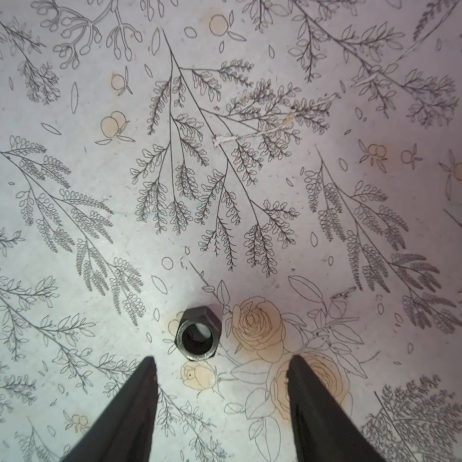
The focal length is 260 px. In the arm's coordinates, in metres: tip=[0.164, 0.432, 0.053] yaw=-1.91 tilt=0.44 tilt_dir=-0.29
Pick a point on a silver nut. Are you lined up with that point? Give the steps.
Silver nut: pixel (200, 326)
Where the gripper would land: (221, 336)
Error right in the image ≈ -0.010 m
Error up in the image ≈ 0.003 m
Image right, in the arm's axes = (cos(yaw), sin(yaw)) = (cos(-1.91), sin(-1.91)) = (-0.333, -0.943)
Image up, in the arm's axes = (-sin(yaw), cos(yaw)) = (0.943, -0.333)
Move = error right × image right + error up × image up = -0.010 × (-0.333, -0.943) + 0.003 × (0.943, -0.333) = (0.006, 0.008) m
Goal = tip + move = (0.164, 0.432) + (0.006, 0.008) = (0.170, 0.440) m
Distance to move = √(0.006² + 0.008²) = 0.010 m
Lined up (within 0.02 m)? 0.010 < 0.02, so yes
